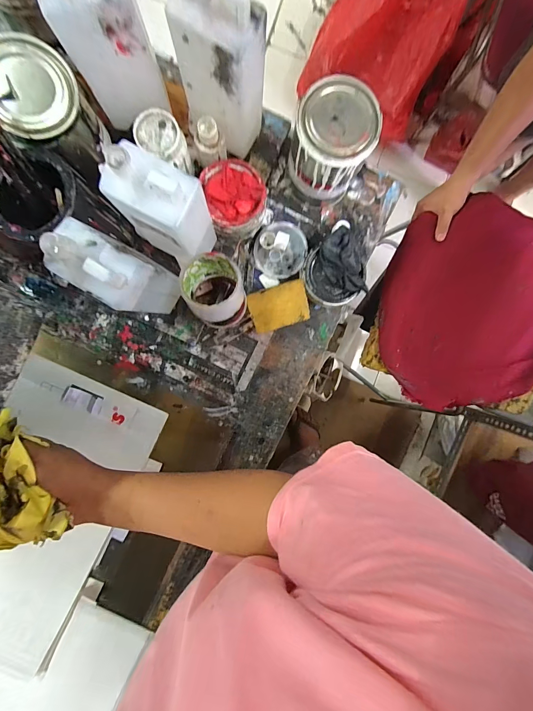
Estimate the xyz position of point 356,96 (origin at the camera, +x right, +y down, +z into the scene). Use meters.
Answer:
(0.116, -0.334, 0.417)

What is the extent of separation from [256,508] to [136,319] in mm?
356

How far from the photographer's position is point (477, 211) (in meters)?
0.68

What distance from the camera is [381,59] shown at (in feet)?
4.10

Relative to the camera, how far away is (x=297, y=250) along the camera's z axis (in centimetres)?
55.1

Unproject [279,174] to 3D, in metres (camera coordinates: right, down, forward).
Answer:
(0.022, -0.312, 0.558)

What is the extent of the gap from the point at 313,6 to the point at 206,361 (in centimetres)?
180.5

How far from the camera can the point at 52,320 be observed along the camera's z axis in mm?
540

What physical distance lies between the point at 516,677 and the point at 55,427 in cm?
61.6

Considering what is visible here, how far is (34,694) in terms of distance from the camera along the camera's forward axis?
1.760 ft

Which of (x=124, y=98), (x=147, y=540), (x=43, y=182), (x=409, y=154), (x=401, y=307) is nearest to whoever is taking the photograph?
(x=43, y=182)

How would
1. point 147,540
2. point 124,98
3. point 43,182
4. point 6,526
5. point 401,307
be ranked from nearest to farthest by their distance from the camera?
1. point 6,526
2. point 43,182
3. point 124,98
4. point 147,540
5. point 401,307

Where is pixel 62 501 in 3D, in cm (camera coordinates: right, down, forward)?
(-22.4, 16.0, 35.6)

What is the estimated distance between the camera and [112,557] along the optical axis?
0.57m

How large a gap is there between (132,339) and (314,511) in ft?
1.36

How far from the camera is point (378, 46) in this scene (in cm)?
125.0

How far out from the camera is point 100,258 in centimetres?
34.3

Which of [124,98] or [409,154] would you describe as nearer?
[124,98]

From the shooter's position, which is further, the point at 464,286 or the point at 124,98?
the point at 464,286

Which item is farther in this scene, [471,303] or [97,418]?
[471,303]

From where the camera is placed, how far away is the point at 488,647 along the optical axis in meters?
0.12

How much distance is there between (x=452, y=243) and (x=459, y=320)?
6.29 inches

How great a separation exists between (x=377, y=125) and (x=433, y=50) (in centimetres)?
118.7
